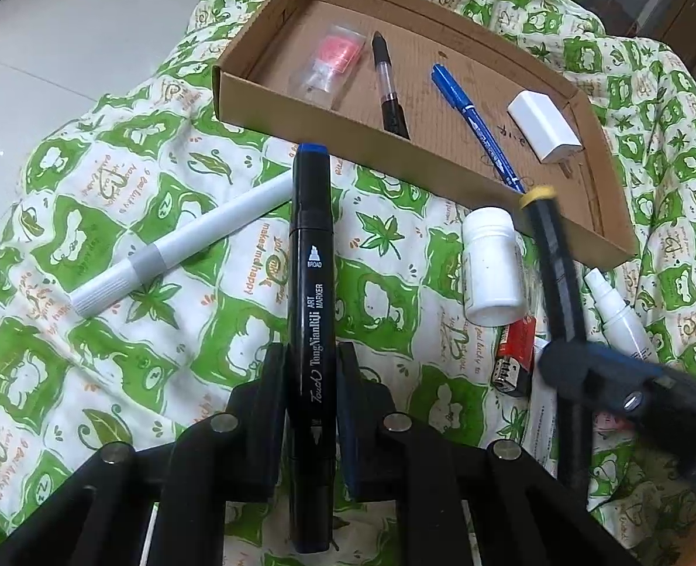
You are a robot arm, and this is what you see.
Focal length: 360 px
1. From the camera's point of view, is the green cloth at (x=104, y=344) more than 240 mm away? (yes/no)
no
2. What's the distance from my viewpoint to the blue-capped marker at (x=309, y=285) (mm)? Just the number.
115
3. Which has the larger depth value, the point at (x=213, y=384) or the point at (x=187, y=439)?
point at (x=213, y=384)
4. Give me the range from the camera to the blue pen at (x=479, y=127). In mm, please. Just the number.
226
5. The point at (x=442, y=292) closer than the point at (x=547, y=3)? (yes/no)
yes
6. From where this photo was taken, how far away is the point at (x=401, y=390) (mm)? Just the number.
153
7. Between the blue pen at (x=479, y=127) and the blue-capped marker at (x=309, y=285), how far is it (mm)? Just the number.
189
